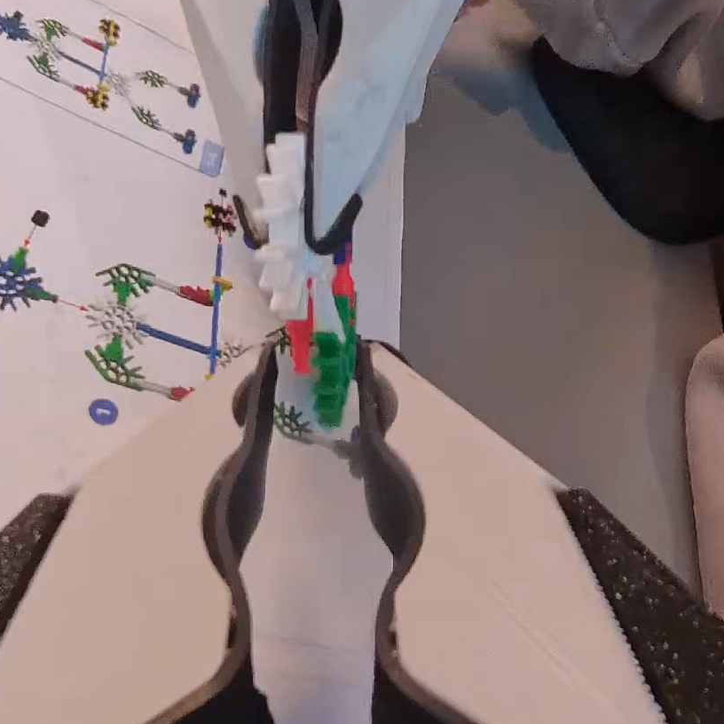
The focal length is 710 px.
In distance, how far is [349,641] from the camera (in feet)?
0.566

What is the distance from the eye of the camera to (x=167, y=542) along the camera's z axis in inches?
3.34

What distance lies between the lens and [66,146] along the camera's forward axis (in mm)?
195

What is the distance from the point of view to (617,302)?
312 mm

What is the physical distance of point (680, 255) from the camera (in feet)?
1.180

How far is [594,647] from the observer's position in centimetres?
7.4

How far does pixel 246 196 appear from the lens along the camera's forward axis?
0.158 meters

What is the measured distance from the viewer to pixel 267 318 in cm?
20.5

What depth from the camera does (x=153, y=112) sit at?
0.217 meters

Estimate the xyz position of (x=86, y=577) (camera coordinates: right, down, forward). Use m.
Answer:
(-0.032, 0.025, 0.079)
